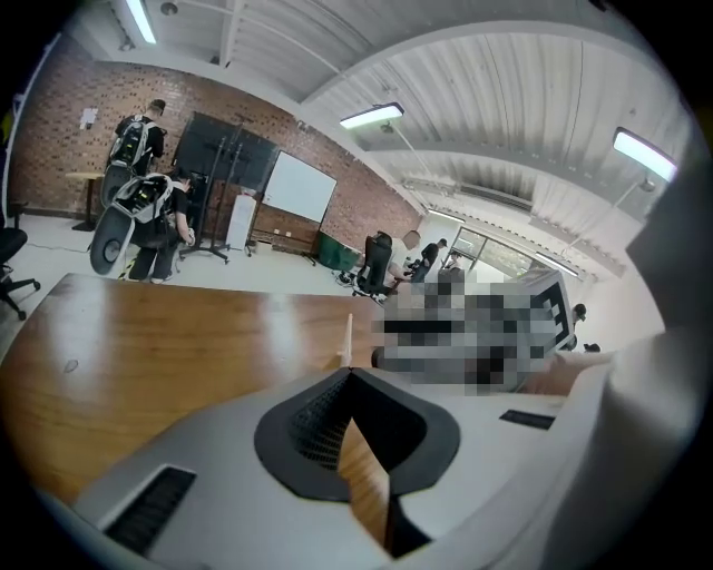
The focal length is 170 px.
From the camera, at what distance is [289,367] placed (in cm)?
26.3

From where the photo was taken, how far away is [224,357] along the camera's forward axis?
0.216 meters

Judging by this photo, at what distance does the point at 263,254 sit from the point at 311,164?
176.8 centimetres

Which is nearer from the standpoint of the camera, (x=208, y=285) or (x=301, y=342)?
(x=301, y=342)

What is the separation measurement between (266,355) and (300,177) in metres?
2.843

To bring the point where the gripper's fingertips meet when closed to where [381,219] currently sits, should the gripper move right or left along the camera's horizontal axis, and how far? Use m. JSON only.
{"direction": "right", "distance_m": 0.731}

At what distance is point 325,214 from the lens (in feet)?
9.756

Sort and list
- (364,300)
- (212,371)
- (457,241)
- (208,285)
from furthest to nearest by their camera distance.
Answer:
(457,241) → (208,285) → (364,300) → (212,371)

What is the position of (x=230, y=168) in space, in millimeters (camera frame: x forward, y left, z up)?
(1404, 1363, 1239)

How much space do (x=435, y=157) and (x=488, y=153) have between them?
1.150m

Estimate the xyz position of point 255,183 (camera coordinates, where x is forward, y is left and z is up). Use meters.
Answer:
(1.731, 1.203, 1.202)

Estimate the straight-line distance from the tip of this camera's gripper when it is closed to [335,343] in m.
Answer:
0.293

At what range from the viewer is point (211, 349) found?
215 mm

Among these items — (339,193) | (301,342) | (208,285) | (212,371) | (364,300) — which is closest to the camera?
(212,371)

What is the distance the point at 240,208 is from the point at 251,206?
0.524 feet

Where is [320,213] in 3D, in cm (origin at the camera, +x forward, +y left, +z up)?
(288.7, 59.9, 121.9)

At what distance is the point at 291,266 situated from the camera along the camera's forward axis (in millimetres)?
2581

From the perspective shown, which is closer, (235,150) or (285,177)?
(235,150)

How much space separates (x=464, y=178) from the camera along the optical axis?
2632mm

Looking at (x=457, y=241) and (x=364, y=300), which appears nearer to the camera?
(x=364, y=300)

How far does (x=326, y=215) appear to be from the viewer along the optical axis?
10.614 feet

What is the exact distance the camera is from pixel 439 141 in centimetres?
198.0

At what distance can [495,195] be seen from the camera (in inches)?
84.97

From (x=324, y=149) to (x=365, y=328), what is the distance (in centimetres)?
329.0

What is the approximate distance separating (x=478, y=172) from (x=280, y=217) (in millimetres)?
3501

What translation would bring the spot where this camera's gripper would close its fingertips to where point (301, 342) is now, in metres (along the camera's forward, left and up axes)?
(0.227, 0.119, -0.078)

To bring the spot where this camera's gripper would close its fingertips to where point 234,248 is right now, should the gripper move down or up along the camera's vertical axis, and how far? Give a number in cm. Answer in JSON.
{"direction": "up", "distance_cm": 52.3}
